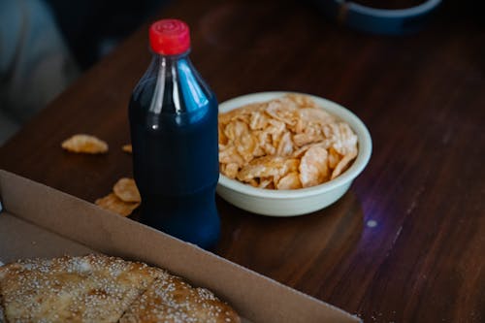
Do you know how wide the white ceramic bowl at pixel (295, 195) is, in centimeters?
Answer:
That'd be about 12.5 cm.
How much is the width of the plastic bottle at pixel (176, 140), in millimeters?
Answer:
61 mm
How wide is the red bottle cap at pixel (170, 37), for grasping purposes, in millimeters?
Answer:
28 mm
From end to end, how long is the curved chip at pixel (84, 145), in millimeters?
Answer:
Best guess, 40 mm.
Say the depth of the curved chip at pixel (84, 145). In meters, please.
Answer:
0.836 m.
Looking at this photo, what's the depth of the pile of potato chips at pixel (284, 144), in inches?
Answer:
Close to 30.4 in.
